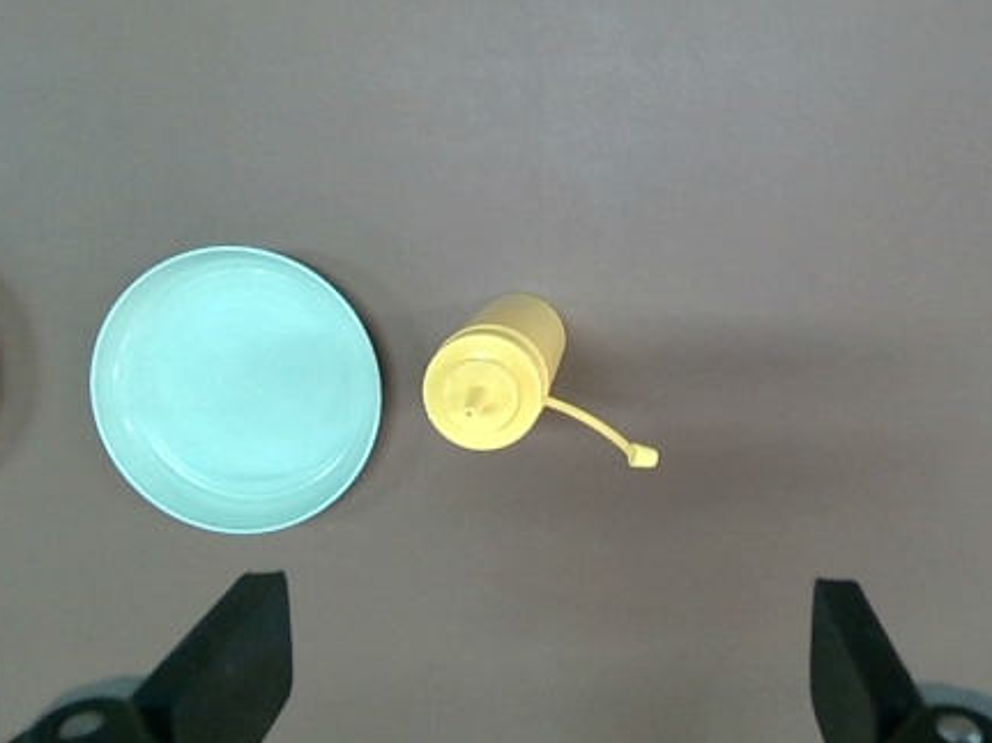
- how wide would u say the plate seen at <235, 378> is
Answer in cm. Digits only.
= 19.7
- What is the direct line distance between the plate seen at <235, 378> and the yellow squeeze bottle seen at <486, 383> (cm)? Digits only.
= 26.2
- What's the depth to the yellow squeeze bottle (cm)? Digits only.
= 44.7
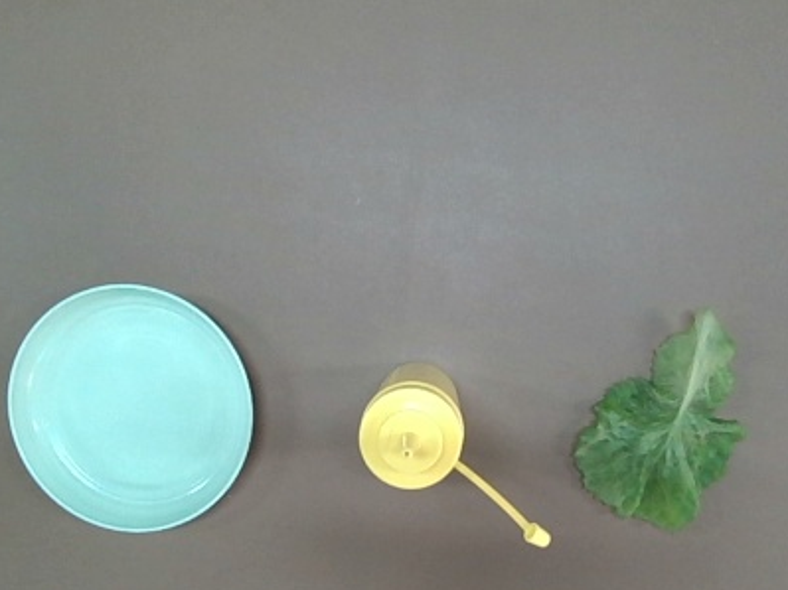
- how wide would u say the green lettuce leaf is
Answer in cm. Digits only.
= 10.4
- What is the direct line distance between the mint-green plate seen at <129, 385> and the green lettuce leaf seen at <654, 444> (cm)? Digits only.
= 42.0
- What's the depth to the mint-green plate (cm)? Digits only.
= 61.7
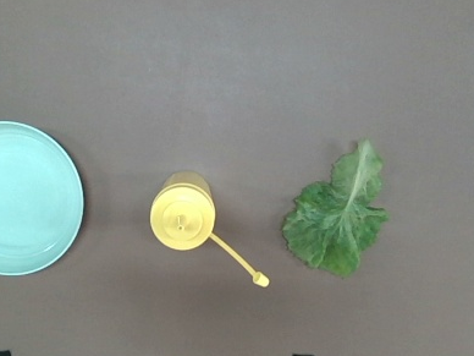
- What is the direct line distance between the mint-green plate seen at <6, 185> and the green lettuce leaf seen at <332, 225> (cm)? Digits only.
= 42.2
- What's the depth to the green lettuce leaf (cm)? Digits only.
= 59.1
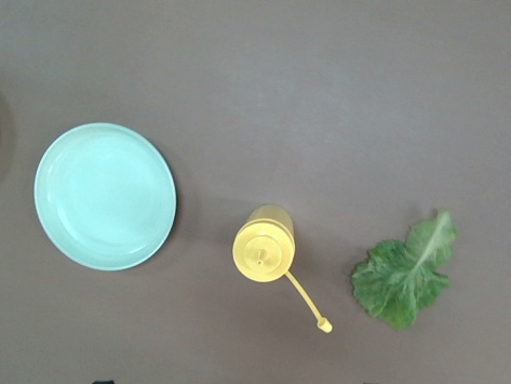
- What is the direct line distance between the green lettuce leaf seen at <395, 282> and the blue plate seen at <106, 194> (cm)? Digits only.
= 41.7
- What's the depth to the green lettuce leaf (cm)? Digits only.
= 56.4
